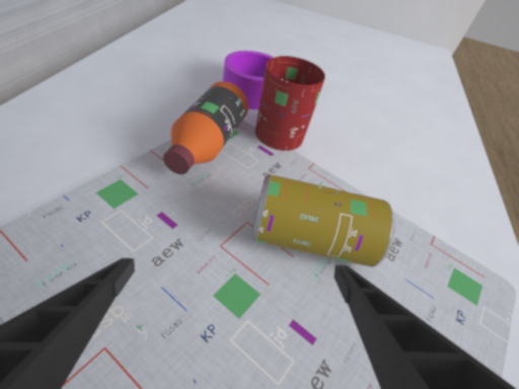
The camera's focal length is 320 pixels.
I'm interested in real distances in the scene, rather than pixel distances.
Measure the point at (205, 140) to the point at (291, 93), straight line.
4.4 inches
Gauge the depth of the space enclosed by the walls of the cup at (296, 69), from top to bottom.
3.5 inches
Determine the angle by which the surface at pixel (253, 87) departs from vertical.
0°
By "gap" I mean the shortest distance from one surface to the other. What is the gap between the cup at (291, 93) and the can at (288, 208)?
4.0 inches
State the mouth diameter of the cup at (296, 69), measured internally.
2.8 inches
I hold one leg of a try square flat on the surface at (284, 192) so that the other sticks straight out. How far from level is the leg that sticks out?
79°
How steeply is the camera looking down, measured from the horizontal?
46°
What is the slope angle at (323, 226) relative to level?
49°
